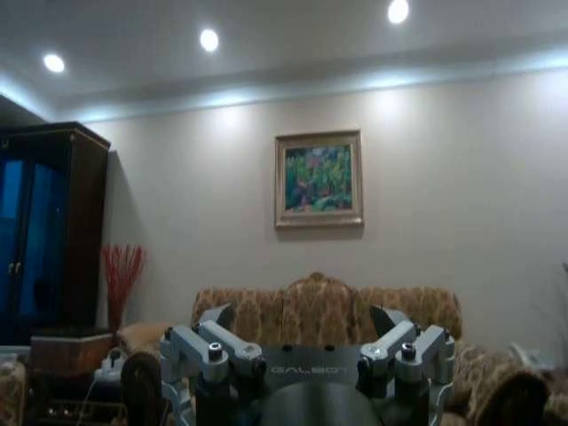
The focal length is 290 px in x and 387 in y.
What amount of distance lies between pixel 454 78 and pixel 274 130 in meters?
1.700

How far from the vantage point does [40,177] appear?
2.722m

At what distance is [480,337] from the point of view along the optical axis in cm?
228.9

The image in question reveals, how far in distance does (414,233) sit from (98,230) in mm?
3086

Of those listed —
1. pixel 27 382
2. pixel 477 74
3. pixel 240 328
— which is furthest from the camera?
pixel 477 74

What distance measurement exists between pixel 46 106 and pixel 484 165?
4471 mm

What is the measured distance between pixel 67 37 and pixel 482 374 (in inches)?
142.94

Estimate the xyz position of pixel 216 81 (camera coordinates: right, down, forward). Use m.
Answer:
(-0.712, -1.053, 2.956)

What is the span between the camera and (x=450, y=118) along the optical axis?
101.58 inches

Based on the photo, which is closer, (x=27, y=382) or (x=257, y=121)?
(x=27, y=382)

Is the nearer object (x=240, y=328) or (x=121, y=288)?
(x=240, y=328)

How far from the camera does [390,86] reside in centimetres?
271.7

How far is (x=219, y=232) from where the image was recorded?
2796 millimetres

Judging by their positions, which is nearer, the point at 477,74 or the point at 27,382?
the point at 27,382

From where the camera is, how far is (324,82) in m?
2.823

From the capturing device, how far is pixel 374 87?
274.3 centimetres

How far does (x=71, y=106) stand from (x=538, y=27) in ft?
15.380

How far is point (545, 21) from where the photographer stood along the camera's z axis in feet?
7.733

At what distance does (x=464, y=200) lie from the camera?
2466 millimetres

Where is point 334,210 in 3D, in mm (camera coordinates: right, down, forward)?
(437, -49, 2642)

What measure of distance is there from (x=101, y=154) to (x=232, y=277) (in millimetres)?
1708

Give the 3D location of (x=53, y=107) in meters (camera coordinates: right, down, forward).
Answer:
(-2.649, -0.939, 3.260)

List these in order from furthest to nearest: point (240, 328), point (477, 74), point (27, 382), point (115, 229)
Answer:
point (115, 229), point (477, 74), point (240, 328), point (27, 382)
